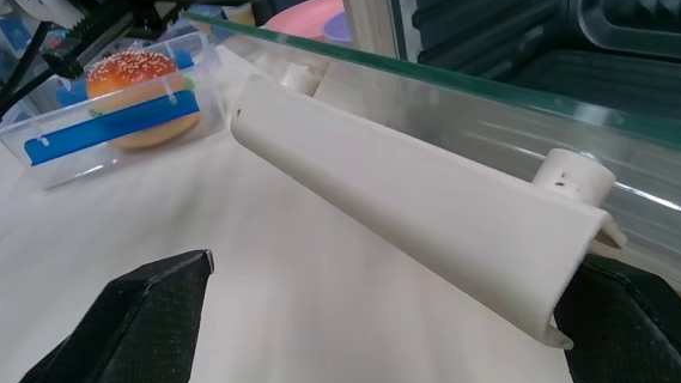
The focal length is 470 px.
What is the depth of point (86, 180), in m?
0.448
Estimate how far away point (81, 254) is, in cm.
35.0
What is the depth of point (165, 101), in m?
0.420
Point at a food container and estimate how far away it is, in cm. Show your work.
Pixel: (66, 144)
Edge pixels: (11, 151), (214, 78)
Size in pixels = √((214 − 11)² + (151 − 78)²) = 216 px
Physical size ≈ 17.8 cm
Depth = focal length × physical size / size in pixels = 470 × 17.8 / 216 = 38.7 cm
